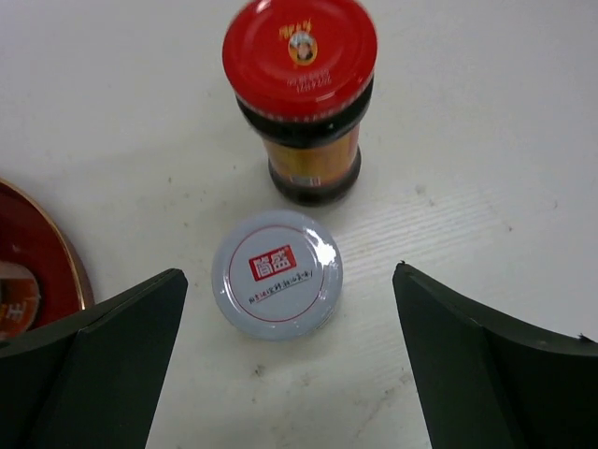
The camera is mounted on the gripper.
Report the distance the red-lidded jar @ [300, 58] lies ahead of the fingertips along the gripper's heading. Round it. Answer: Around 7 cm to go.
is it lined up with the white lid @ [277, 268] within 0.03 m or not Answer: yep
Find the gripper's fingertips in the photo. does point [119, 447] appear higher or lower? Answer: Point [119, 447] is lower in the photo.
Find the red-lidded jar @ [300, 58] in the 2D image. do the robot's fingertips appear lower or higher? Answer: In the 2D image, the robot's fingertips appear lower than the red-lidded jar @ [300, 58].
